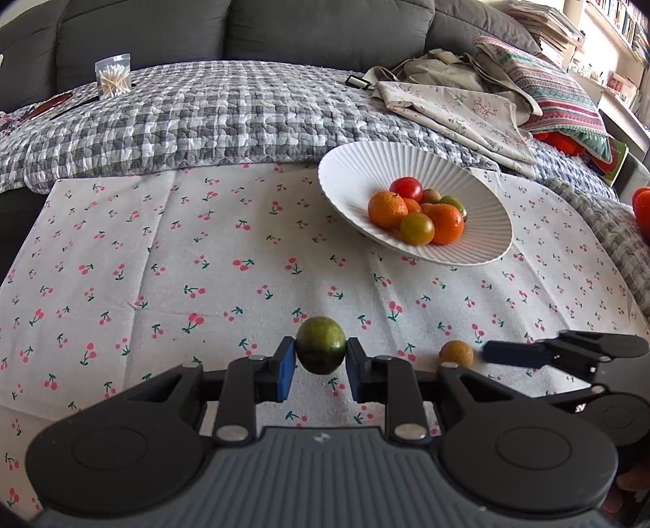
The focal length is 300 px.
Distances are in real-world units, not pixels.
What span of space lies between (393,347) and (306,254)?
0.354 feet

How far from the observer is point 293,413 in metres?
0.172

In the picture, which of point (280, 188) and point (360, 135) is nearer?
point (280, 188)

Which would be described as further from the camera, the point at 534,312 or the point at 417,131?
the point at 417,131

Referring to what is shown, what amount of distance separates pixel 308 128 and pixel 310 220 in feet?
0.490

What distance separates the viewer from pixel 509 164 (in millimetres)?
424

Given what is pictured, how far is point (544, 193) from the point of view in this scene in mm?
402

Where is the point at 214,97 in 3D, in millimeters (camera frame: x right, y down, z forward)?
(-147, -244, 351)

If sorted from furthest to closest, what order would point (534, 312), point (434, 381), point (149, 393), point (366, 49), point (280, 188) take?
1. point (366, 49)
2. point (280, 188)
3. point (534, 312)
4. point (434, 381)
5. point (149, 393)

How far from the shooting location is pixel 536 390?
191mm

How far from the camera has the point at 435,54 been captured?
0.626 m

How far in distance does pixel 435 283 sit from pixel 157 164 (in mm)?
342

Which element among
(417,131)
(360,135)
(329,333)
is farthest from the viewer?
(417,131)

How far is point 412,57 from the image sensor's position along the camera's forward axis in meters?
0.683

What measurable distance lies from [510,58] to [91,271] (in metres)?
0.921

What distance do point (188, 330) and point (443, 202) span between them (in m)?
0.273

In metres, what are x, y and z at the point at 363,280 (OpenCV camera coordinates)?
(0.035, 0.007, 0.248)

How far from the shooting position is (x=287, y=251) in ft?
0.865

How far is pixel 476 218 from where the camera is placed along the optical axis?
304mm

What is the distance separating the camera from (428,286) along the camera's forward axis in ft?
0.845

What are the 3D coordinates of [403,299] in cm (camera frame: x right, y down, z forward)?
(6.9, 2.2, 24.5)

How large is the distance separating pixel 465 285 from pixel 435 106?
1.317 ft

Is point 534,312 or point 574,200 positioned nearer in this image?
point 534,312
